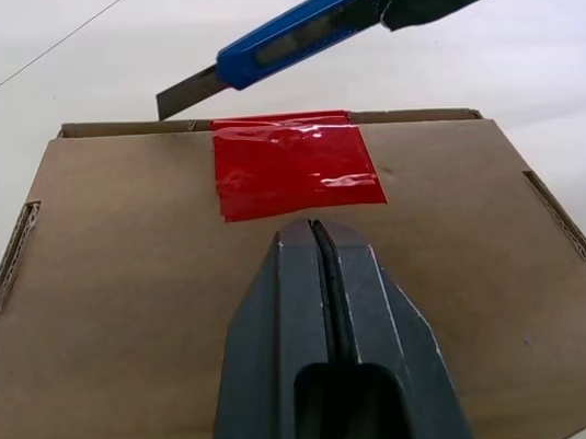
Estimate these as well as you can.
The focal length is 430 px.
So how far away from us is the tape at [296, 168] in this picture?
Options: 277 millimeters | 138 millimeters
138 millimeters
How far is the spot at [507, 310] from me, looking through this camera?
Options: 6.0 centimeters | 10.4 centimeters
10.4 centimeters
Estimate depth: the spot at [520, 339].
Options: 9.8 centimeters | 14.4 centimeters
9.8 centimeters
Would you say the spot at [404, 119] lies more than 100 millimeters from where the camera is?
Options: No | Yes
Yes
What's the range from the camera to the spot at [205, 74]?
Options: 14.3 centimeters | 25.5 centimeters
14.3 centimeters
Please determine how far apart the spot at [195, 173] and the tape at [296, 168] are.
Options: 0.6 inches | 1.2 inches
1.2 inches
